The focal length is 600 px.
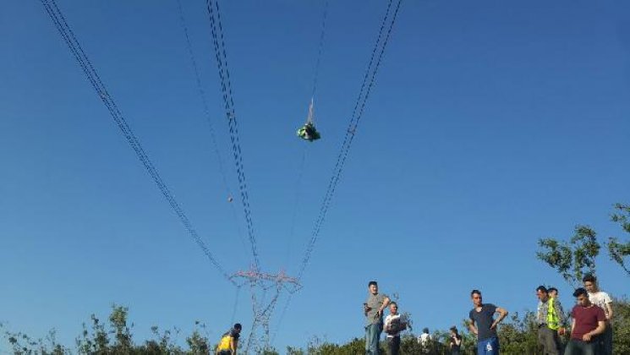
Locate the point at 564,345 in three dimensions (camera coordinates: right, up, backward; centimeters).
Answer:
(635, -427, -1530)

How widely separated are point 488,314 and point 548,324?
93.6 inches

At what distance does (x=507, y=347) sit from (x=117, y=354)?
17.0 m

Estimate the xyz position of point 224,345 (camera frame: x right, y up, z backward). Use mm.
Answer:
(-2383, -4420, -15844)

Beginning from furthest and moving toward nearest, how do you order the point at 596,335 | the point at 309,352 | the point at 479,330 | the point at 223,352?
the point at 309,352, the point at 223,352, the point at 479,330, the point at 596,335

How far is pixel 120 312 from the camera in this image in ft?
93.8

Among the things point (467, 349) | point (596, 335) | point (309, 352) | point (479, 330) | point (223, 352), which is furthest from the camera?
point (309, 352)

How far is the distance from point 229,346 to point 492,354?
677 centimetres

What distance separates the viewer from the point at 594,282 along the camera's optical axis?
12023 mm

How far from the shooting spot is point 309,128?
1775 cm

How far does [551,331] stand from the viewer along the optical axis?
14.3 meters

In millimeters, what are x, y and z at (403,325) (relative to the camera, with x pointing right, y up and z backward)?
(2398, -4008, -16250)

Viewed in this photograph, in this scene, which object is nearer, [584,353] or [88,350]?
[584,353]

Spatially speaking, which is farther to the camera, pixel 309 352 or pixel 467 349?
pixel 309 352

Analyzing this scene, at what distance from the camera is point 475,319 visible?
13141mm

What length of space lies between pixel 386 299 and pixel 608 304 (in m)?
5.07

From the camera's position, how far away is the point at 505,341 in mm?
21094

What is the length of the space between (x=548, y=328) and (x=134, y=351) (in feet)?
63.6

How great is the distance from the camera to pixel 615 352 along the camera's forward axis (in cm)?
1789

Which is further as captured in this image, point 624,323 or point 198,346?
point 198,346

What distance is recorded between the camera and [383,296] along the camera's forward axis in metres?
15.2

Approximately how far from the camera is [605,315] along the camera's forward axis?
1140 cm

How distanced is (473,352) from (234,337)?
8.42 m
